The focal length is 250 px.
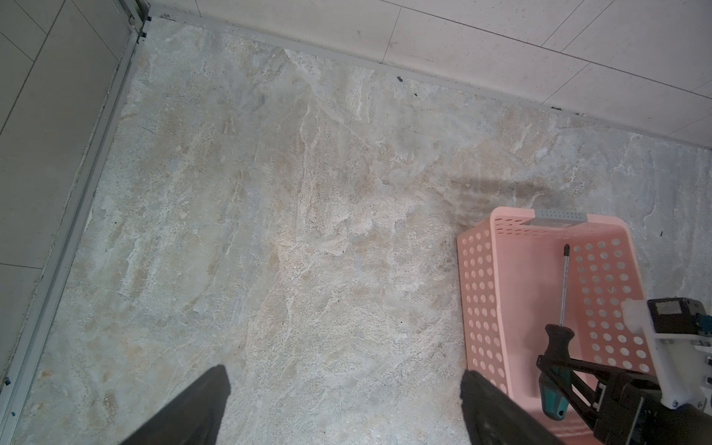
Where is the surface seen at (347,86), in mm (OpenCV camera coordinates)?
(-1, -213, 398)

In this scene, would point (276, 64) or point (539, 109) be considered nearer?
point (276, 64)

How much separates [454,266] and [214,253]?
0.324 m

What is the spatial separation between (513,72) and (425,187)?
0.252m

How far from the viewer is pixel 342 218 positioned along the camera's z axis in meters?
0.346

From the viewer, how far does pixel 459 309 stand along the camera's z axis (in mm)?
351

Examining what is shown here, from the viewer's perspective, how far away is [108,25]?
0.344 metres

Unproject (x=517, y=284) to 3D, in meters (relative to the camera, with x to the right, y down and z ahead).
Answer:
(0.252, 0.076, 0.371)

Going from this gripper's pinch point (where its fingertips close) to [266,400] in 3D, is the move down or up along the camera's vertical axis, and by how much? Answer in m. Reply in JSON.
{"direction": "down", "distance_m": 0.129}

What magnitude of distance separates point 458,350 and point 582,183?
372 mm

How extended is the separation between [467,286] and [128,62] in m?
0.559

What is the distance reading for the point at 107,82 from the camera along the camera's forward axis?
1.149 feet

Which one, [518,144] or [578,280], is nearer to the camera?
[578,280]

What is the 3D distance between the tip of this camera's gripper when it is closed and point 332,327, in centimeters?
22.7

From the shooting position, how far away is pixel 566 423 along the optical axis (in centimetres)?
33.9

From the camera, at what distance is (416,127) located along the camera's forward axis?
0.406m

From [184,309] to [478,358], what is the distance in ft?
1.161

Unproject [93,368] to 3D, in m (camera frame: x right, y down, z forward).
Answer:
(-0.264, 0.134, 0.258)

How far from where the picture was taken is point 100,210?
0.961 ft

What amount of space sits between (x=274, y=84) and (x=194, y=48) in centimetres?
12.2

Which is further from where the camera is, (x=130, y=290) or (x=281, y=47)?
(x=281, y=47)

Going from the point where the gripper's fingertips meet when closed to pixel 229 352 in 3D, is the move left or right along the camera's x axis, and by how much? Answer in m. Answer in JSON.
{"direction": "left", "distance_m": 0.134}

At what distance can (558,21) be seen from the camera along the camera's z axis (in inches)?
13.85

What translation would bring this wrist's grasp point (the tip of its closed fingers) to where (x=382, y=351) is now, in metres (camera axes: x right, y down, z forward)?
(0.044, 0.093, 0.223)

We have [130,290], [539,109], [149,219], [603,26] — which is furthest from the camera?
[539,109]

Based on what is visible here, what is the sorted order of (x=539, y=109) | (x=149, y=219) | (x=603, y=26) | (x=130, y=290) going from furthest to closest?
(x=539, y=109) > (x=603, y=26) > (x=149, y=219) > (x=130, y=290)

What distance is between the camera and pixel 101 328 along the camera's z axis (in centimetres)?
26.7
